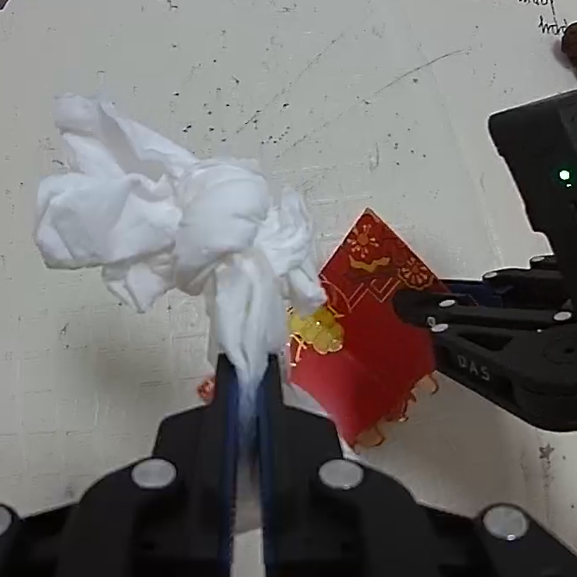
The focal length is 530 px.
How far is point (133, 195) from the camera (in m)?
0.13
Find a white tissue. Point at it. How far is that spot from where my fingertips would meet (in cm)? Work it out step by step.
Where the fingertips would meet: at (246, 377), depth ≈ 13.1 cm
White tissue: at (160, 215), depth ≈ 12.4 cm
Forward = object depth − fingertip depth = 12.4 − 13.1 = -0.7 cm
Right of the fingertips ≈ -2.0 cm
Down from the fingertips ≈ -4.1 cm
Straight-line distance = √(forward² + right² + down²) = √((-0.7)² + (-2.0)² + (-4.1)²) = 4.6 cm
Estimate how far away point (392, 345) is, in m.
0.29
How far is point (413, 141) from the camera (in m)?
0.37
